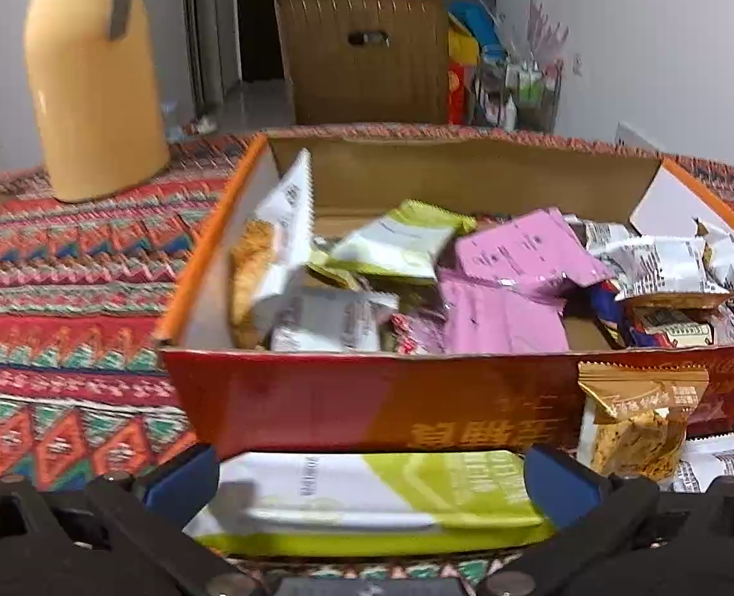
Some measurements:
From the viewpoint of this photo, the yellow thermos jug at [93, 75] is 356 mm away.
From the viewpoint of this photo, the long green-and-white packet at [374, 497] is 151 mm away.
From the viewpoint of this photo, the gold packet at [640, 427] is 139 mm away.
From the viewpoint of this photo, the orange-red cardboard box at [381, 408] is 164 mm away.
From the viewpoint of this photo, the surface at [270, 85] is 4095 mm away.
